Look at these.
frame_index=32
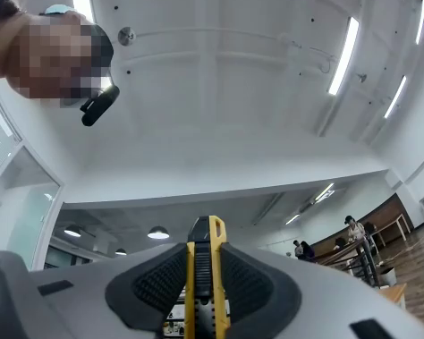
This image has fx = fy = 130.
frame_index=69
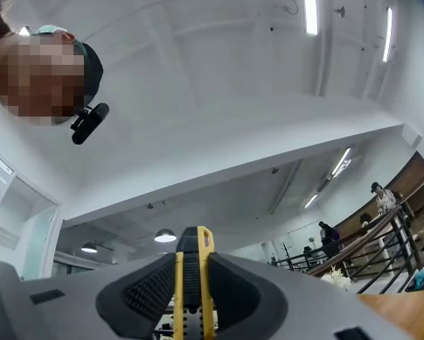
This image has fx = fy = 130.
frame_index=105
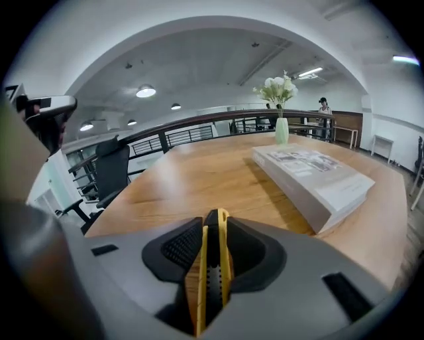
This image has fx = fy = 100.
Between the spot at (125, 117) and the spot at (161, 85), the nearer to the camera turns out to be the spot at (161, 85).
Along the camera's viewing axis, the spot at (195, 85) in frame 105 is 476 centimeters out.
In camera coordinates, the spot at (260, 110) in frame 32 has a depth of 267 centimeters.
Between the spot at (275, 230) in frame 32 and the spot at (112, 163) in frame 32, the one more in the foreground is the spot at (112, 163) in frame 32.
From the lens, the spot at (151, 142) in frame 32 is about 243 centimeters away.
